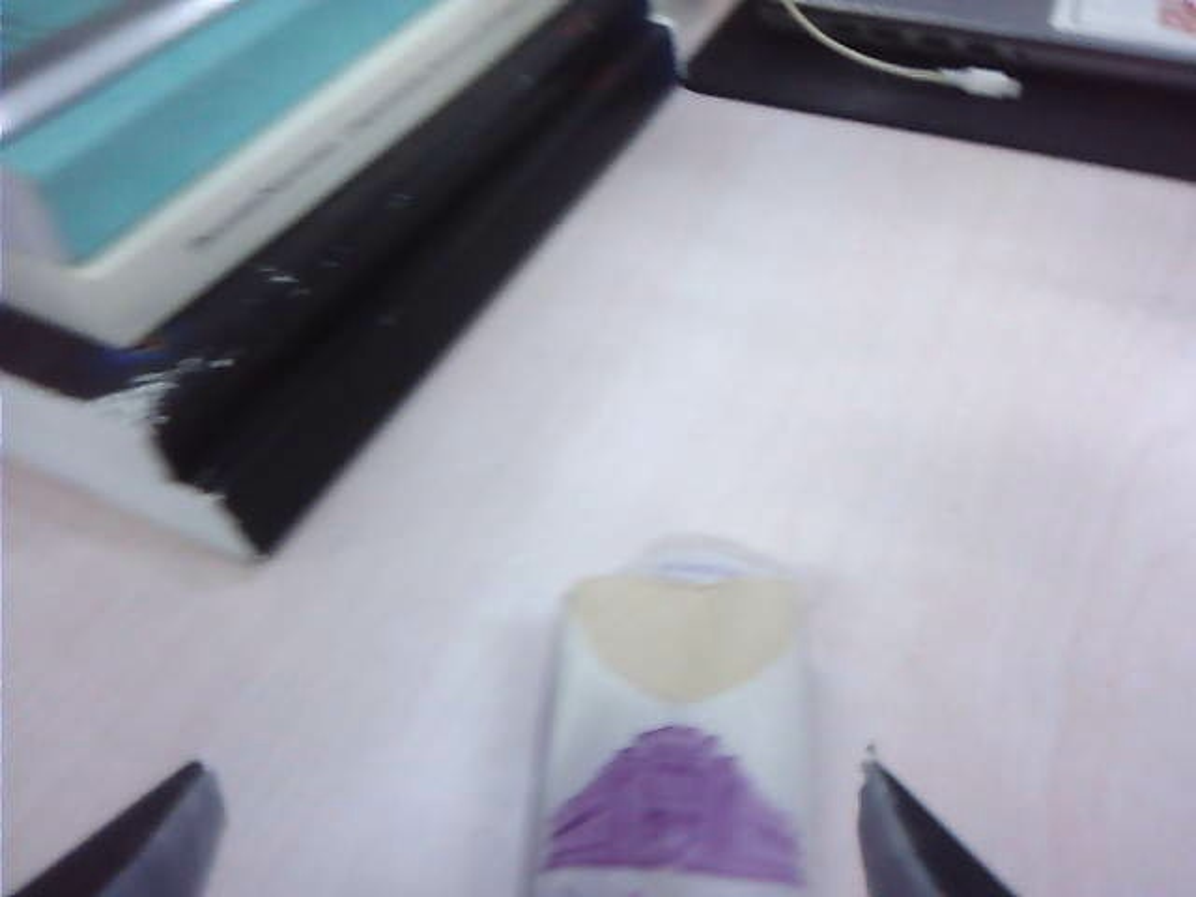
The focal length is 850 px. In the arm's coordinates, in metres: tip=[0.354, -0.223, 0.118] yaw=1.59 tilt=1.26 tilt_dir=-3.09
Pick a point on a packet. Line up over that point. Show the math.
Packet: at (679, 748)
Going straight down, the gripper lands: below the image
Offset right in the image ≈ 0.016 m
Offset up in the image ≈ 0.034 m
Image right, in the arm's axes = (cos(yaw), sin(yaw)) = (cos(1.59), sin(1.59)) = (-0.019, 1.000)
Image up, in the arm's axes = (-sin(yaw), cos(yaw)) = (-1.000, -0.019)
Move = offset right * image right + offset up * image up = 0.016 * (-0.019, 1.000) + 0.034 * (-1.000, -0.019) = (-0.034, 0.015) m
Target = tip + move = (0.354, -0.223) + (-0.034, 0.015) = (0.320, -0.208) m
Length of the move = sqrt((-0.034)^2 + 0.015^2) = 0.037 m
Lined up already (within 0.02 m)? 0.037 >= 0.02, so no
